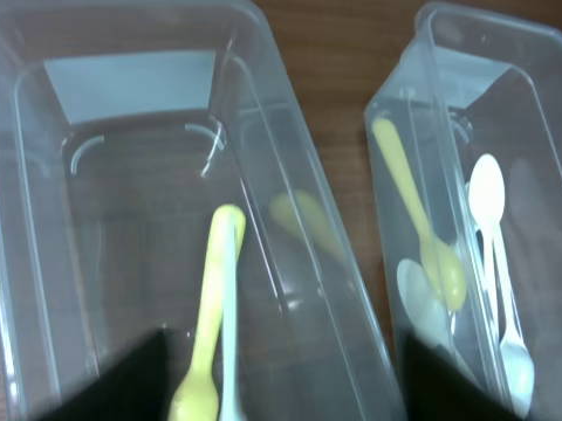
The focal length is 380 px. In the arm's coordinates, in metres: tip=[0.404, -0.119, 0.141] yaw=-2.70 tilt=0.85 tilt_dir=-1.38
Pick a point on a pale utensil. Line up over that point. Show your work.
Pale utensil: pixel (230, 374)
Going straight down, the gripper lands at: (218, 350)
Gap right in the image ≈ 0.008 m
Gap up in the image ≈ -0.014 m
Image right, in the arm's axes = (cos(yaw), sin(yaw)) = (cos(-2.70), sin(-2.70)) = (-0.904, -0.427)
Image up, in the arm's axes = (-sin(yaw), cos(yaw)) = (0.427, -0.904)
Move = gap right × image right + gap up × image up = 0.008 × (-0.904, -0.427) + (-0.014) × (0.427, -0.904) = (-0.013, 0.009) m
Target = tip + move = (0.404, -0.119) + (-0.013, 0.009) = (0.391, -0.110) m
Length of the move = √((-0.013)² + 0.009²) = 0.016 m
Lined up before the move (within 0.02 m)? 0.016 < 0.02, so yes
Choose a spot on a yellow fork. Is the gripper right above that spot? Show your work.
Yellow fork: pixel (213, 304)
Going straight down, the gripper lands at: (218, 350)
Gap right in the image ≈ -0.005 m
Gap up in the image ≈ 0.026 m
Image right, in the arm's axes = (cos(yaw), sin(yaw)) = (cos(-2.70), sin(-2.70)) = (-0.904, -0.427)
Image up, in the arm's axes = (-sin(yaw), cos(yaw)) = (0.427, -0.904)
Move = gap right × image right + gap up × image up = -0.005 × (-0.904, -0.427) + 0.026 × (0.427, -0.904) = (0.016, -0.021) m
Target = tip + move = (0.404, -0.119) + (0.016, -0.021) = (0.420, -0.140) m
Length of the move = √(0.016² + (-0.021)²) = 0.026 m
Lined up (within 0.02 m)? 0.026 ≥ 0.02, so no
